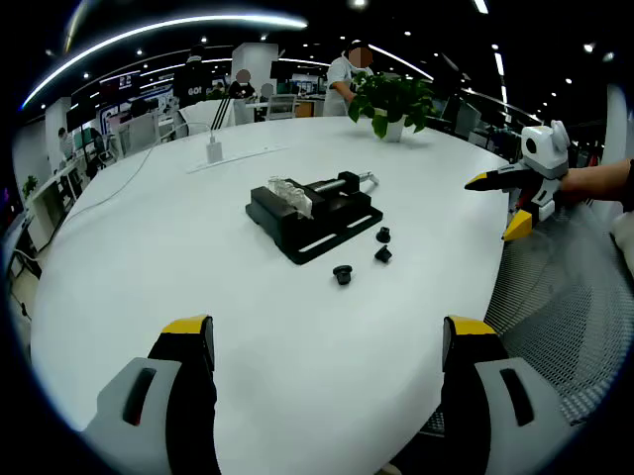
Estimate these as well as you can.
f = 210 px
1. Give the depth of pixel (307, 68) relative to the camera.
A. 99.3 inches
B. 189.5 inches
B. 189.5 inches
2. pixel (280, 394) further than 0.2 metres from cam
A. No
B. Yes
A. No
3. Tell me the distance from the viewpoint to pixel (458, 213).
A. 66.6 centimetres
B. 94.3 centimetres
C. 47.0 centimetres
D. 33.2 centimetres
D. 33.2 centimetres
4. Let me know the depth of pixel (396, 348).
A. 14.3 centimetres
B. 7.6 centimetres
A. 14.3 centimetres
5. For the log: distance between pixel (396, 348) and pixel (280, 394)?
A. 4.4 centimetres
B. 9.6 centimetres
B. 9.6 centimetres
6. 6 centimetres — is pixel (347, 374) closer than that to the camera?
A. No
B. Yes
A. No
